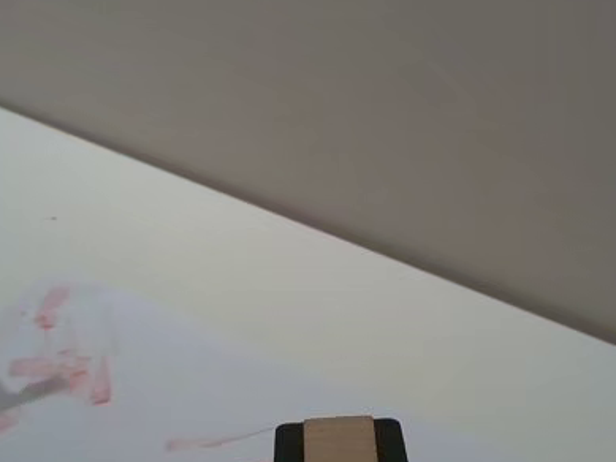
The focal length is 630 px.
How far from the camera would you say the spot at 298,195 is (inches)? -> 16.3 inches.
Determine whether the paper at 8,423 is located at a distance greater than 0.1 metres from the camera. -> Yes.
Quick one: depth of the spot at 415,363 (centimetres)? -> 32.1 centimetres.
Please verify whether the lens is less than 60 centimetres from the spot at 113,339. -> Yes.
